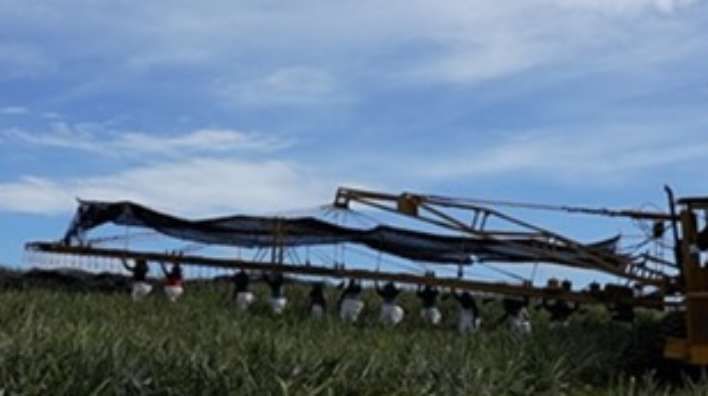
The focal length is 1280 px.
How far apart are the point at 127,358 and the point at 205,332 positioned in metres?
2.77

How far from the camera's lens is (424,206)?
19.9 metres

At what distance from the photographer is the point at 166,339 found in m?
10.6

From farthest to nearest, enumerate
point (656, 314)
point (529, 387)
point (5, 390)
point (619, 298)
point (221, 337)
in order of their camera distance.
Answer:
point (656, 314)
point (619, 298)
point (529, 387)
point (221, 337)
point (5, 390)

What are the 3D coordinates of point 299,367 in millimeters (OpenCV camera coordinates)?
(-460, 1436, 10797)

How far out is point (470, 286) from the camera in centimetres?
1866

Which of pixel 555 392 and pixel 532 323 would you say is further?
pixel 532 323

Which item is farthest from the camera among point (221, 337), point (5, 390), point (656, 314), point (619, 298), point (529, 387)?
point (656, 314)

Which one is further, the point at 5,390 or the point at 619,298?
the point at 619,298

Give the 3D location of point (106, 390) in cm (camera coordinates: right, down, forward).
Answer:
(-167, 130, 855)

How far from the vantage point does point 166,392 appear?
9.06 meters

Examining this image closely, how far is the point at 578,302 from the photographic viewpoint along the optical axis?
61.3 ft

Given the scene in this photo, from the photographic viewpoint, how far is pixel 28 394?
808 cm

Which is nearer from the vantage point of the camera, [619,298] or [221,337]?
[221,337]

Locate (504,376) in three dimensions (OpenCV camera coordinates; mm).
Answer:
(1586, 1884, 13505)

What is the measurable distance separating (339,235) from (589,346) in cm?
434

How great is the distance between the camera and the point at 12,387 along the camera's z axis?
8171mm

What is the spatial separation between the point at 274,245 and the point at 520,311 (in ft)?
12.4

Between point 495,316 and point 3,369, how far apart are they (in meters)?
12.2

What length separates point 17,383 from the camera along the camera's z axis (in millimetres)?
8204

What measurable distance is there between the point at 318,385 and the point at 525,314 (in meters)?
7.90

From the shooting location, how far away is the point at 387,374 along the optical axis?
1183cm

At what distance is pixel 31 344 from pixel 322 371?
2.84 m
